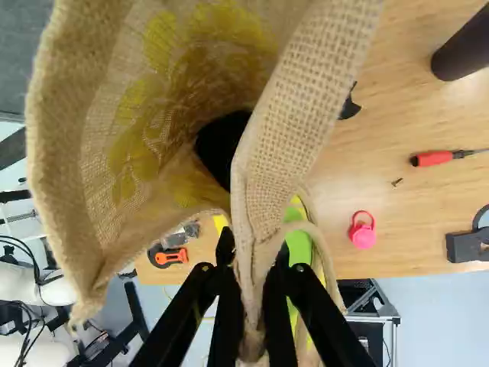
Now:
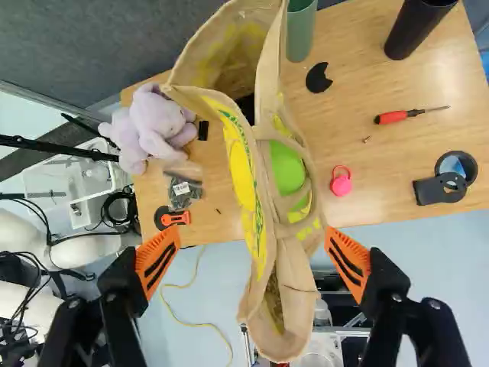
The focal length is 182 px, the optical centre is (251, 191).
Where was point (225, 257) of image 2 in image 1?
hidden
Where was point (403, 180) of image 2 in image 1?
[436, 232]
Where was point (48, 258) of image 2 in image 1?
[38, 297]
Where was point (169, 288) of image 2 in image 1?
[171, 287]
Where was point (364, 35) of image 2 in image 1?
[406, 43]
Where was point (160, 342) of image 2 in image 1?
hidden
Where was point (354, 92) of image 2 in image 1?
[386, 120]
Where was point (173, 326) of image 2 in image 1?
hidden
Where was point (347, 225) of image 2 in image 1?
[365, 276]
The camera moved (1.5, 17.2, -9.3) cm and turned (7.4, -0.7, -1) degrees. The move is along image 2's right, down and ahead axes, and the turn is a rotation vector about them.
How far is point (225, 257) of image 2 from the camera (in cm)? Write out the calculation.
In image 1: hidden, so can't triangulate
Depth by eye ≈ 133.6 cm
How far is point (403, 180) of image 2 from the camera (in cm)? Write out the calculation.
In image 1: (436, 232)
Lens distortion: too large to triangulate
Depth by eye ≈ 45.6 cm
